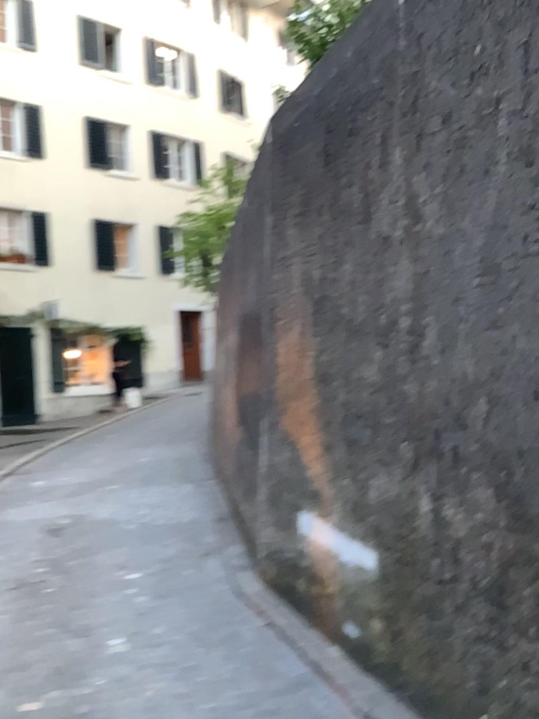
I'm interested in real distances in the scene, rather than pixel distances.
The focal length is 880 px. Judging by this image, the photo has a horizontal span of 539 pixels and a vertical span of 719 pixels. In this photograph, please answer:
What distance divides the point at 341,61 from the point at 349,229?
2.88ft

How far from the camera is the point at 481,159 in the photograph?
295 cm

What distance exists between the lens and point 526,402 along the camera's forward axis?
2672 mm

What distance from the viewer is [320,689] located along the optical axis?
12.0ft

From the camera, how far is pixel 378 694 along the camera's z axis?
3469mm

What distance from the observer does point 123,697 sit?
3.62 meters

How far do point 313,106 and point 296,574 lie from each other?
7.88ft

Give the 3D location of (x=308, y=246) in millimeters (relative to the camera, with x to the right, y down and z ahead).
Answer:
(198, -570, 4439)

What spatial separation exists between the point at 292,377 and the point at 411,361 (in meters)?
1.33

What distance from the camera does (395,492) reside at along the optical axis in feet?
11.4

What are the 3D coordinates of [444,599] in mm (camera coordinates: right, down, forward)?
(591, 811, 3049)

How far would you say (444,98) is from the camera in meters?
3.21

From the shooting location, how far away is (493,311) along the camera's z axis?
2.86 meters

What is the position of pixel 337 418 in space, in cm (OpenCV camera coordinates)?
(31, 27, 408)

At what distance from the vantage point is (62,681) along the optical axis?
3.81m
